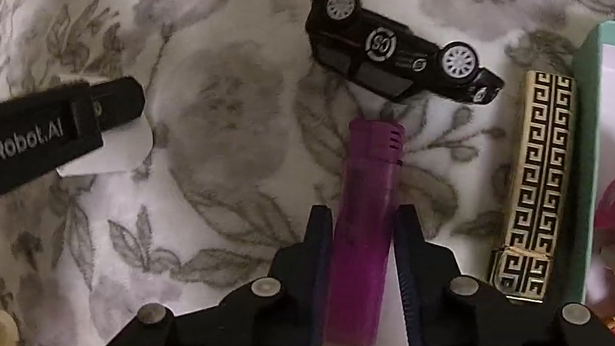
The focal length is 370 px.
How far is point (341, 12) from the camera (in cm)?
12.2
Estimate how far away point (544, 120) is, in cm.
11.8
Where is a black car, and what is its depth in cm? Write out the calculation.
Location: (400, 56)
Endpoints: (307, 16), (492, 101)
Size in pixels = √((492 - 307)² + (101 - 16)²) = 204 px
Actual size ≈ 7.0 cm
Distance from the camera = focal length × actual size / size in pixels = 370 × 7.0 / 204 = 12.7 cm
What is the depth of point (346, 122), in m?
0.143
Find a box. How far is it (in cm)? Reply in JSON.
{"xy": [588, 129], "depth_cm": 10.5}
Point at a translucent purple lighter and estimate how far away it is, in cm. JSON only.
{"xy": [364, 238], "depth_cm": 11.3}
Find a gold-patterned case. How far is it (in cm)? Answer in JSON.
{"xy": [536, 183], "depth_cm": 11.1}
